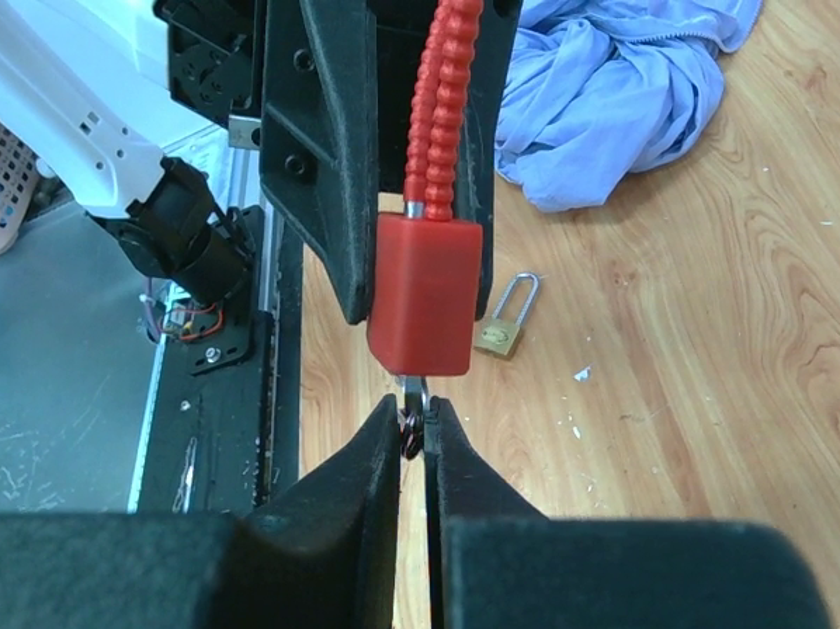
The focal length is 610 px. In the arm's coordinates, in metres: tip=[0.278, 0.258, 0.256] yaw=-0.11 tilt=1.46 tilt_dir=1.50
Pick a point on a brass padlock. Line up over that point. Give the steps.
Brass padlock: pixel (499, 333)
Spot straight below the gripper: (583, 592)
Offset right in the picture ≈ -0.037 m
Offset up in the picture ≈ 0.180 m
Picture right, in the arm's axes = (cos(yaw), sin(yaw)) = (cos(-0.11), sin(-0.11)) = (0.994, -0.110)
Picture up, in the arm's axes = (-sin(yaw), cos(yaw)) = (0.110, 0.994)
Move = offset right * picture right + offset up * picture up = -0.037 * (0.994, -0.110) + 0.180 * (0.110, 0.994) = (-0.017, 0.183) m
New position = tip + move = (0.278, 0.258) + (-0.017, 0.183) = (0.261, 0.441) m
Length of the move = sqrt((-0.017)^2 + 0.183^2) = 0.184 m
Lined up before the move (within 0.02 m)? 0.184 >= 0.02, so no
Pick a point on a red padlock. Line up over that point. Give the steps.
Red padlock: pixel (429, 249)
Spot straight below the gripper: (583, 592)
Offset right in the picture ≈ 0.021 m, ignoring height (the point only appears left of the landing spot because of the viewpoint)
Offset up in the picture ≈ 0.010 m
Picture right, in the arm's axes = (cos(yaw), sin(yaw)) = (cos(-0.11), sin(-0.11)) = (0.994, -0.110)
Picture up, in the arm's axes = (-sin(yaw), cos(yaw)) = (0.110, 0.994)
Move = offset right * picture right + offset up * picture up = 0.021 * (0.994, -0.110) + 0.010 * (0.110, 0.994) = (0.022, 0.008) m
New position = tip + move = (0.278, 0.258) + (0.022, 0.008) = (0.300, 0.266) m
Length of the move = sqrt(0.022^2 + 0.008^2) = 0.023 m
Lined up before the move (within 0.02 m)? 0.023 >= 0.02, so no
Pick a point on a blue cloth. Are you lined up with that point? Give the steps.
Blue cloth: pixel (615, 83)
Spot straight below the gripper: (583, 592)
Offset right in the picture ≈ 0.082 m
Offset up in the picture ≈ 0.366 m
Picture right, in the arm's axes = (cos(yaw), sin(yaw)) = (cos(-0.11), sin(-0.11)) = (0.994, -0.110)
Picture up, in the arm's axes = (-sin(yaw), cos(yaw)) = (0.110, 0.994)
Move = offset right * picture right + offset up * picture up = 0.082 * (0.994, -0.110) + 0.366 * (0.110, 0.994) = (0.122, 0.355) m
New position = tip + move = (0.278, 0.258) + (0.122, 0.355) = (0.400, 0.613) m
Length of the move = sqrt(0.122^2 + 0.355^2) = 0.375 m
Lined up (within 0.02 m)? 0.375 >= 0.02, so no
